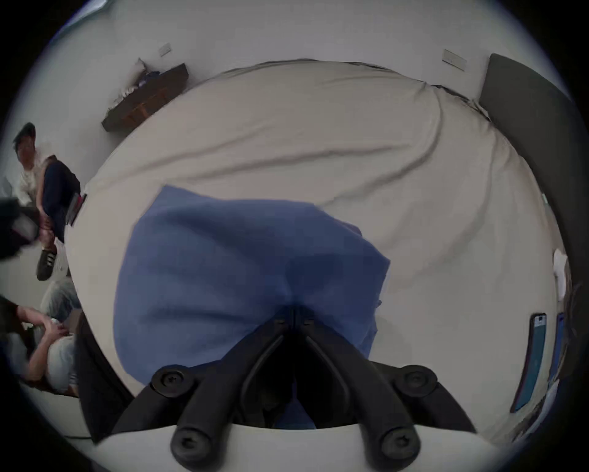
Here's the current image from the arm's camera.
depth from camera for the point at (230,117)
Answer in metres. Around 0.312 m.
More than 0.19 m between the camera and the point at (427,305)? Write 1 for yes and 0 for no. 0
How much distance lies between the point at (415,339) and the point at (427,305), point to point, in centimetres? Around 3.1 cm.
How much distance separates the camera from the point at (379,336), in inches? Around 4.3 in.
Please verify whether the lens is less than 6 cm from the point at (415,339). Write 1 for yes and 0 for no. 0
